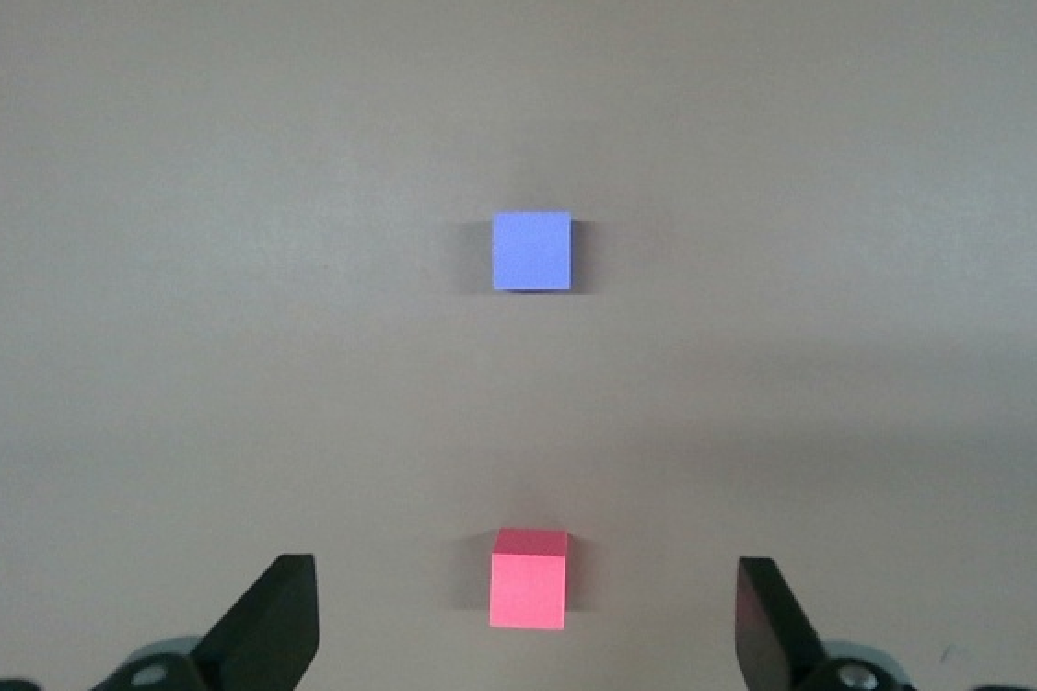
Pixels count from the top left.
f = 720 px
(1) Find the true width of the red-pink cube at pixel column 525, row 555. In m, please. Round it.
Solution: 0.06 m
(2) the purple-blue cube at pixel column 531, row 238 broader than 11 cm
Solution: no
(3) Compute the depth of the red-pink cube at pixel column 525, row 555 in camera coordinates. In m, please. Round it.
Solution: 0.58 m
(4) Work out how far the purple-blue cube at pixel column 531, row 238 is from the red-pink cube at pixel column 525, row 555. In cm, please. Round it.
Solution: 26 cm
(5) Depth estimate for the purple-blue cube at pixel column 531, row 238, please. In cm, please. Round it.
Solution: 56 cm
